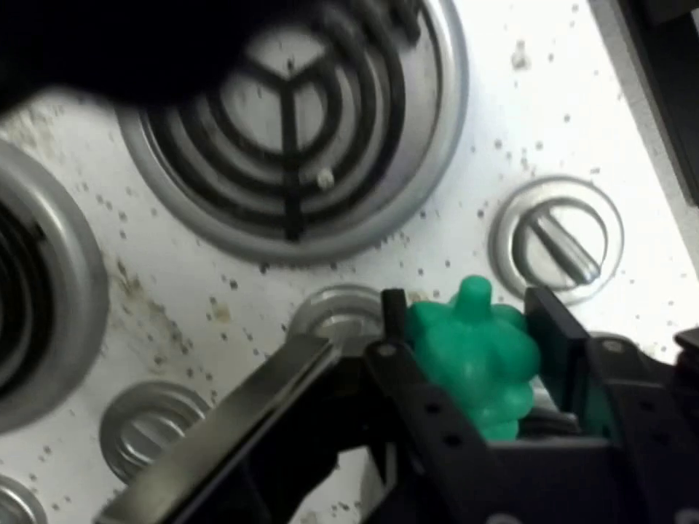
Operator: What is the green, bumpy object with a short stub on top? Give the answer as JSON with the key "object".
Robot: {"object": "toy grapes"}
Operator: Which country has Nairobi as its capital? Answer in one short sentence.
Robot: Nairobi is the capital of Kenya.
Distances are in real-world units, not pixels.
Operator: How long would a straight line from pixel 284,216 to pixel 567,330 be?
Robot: Straight line: 12.0 cm.
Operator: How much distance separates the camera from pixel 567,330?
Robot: Around 13.5 cm.
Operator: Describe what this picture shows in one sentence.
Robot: A black gripper holds a bunch of green plastic grapes over a speckled white stovetop with dark burners and silver knobs.
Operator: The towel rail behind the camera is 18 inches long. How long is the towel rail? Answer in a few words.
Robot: 18 inches
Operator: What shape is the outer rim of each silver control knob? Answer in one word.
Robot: Circular
